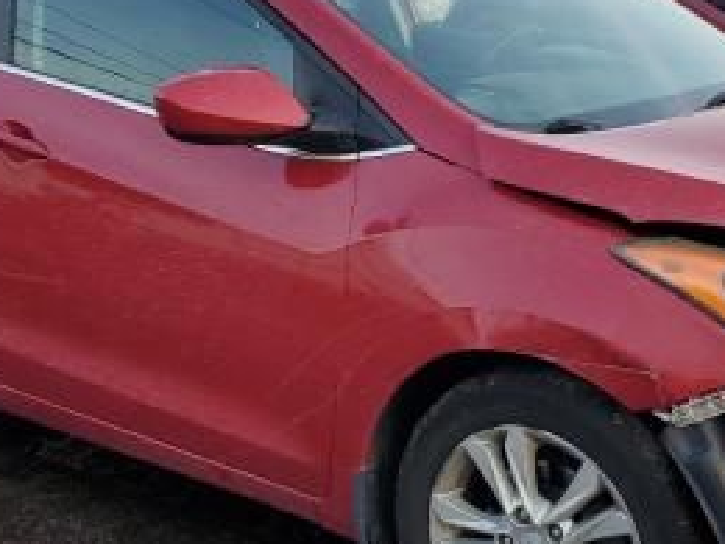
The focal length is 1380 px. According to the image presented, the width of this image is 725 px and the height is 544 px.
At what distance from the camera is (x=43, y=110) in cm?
345

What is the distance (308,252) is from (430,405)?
0.41 meters

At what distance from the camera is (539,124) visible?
291 cm

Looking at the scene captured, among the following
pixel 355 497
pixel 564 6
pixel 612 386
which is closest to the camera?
pixel 612 386

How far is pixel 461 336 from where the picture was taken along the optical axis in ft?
8.73

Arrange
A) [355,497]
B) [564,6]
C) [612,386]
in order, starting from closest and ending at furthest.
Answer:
[612,386], [355,497], [564,6]

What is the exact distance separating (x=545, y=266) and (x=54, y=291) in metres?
1.43

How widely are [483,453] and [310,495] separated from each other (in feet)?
1.62

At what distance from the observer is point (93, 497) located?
3.87 m

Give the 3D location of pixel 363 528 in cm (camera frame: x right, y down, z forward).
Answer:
(0, 55, 298)

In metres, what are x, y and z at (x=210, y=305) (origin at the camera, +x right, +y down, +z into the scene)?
(-0.34, 0.07, 3.12)

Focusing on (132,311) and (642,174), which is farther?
(132,311)

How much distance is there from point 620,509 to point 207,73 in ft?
4.04

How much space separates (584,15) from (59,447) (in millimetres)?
2033

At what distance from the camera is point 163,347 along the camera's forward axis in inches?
128

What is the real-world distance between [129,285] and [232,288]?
1.10ft

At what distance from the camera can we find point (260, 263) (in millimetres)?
3002

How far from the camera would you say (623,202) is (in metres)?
2.53

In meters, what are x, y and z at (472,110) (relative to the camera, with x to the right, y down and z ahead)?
(0.23, -0.34, 2.89)

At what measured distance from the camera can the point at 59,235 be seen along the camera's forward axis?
3408mm

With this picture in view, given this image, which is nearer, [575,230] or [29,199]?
[575,230]

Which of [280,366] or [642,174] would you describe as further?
[280,366]

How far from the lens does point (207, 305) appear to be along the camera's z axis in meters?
3.13
